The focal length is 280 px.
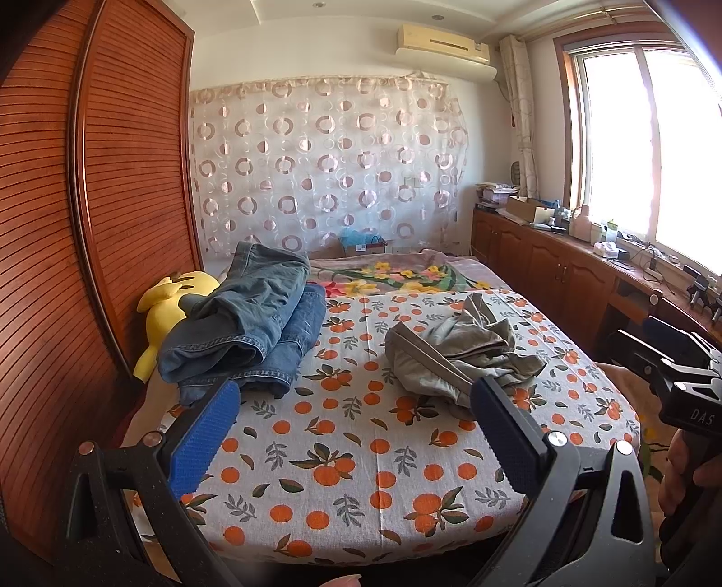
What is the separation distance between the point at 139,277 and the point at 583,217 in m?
2.370

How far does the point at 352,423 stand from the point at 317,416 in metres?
0.043

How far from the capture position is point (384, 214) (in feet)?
7.181

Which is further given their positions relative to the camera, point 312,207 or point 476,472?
point 312,207

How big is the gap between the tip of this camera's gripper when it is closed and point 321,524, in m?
0.178

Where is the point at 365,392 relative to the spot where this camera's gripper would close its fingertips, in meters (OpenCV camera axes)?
(0.015, 0.081, 0.222)

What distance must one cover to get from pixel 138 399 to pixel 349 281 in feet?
3.319

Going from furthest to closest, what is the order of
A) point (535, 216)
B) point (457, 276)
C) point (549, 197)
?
point (549, 197), point (535, 216), point (457, 276)

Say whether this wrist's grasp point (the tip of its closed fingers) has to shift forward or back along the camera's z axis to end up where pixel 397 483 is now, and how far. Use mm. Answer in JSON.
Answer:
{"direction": "forward", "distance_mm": 101}

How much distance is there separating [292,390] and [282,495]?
0.503 feet

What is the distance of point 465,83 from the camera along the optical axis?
1.713 m

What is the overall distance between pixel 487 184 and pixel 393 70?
49.12 inches

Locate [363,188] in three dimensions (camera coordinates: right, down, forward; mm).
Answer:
(77, -911, 2080)

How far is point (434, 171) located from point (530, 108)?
1084 millimetres

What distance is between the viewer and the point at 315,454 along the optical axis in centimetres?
26.6

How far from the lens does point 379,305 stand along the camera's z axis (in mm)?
560

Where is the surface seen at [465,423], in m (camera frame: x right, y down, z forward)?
(0.133, 0.143, 0.295)

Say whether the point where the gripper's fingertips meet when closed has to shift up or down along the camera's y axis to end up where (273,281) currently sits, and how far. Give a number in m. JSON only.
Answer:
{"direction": "up", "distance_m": 0.066}

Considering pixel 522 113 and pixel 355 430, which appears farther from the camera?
pixel 522 113

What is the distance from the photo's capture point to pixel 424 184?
2083 mm

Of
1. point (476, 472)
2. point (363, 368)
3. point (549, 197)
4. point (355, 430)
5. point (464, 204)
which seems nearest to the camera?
point (476, 472)

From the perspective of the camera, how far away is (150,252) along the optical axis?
31.87 inches

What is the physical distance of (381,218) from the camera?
2.201m

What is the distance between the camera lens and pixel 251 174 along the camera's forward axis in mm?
1892

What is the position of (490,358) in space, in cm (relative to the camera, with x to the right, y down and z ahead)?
(19.0, 7.6, 35.2)

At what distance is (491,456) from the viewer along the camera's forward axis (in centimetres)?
24.7

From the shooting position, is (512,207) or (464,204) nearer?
(512,207)
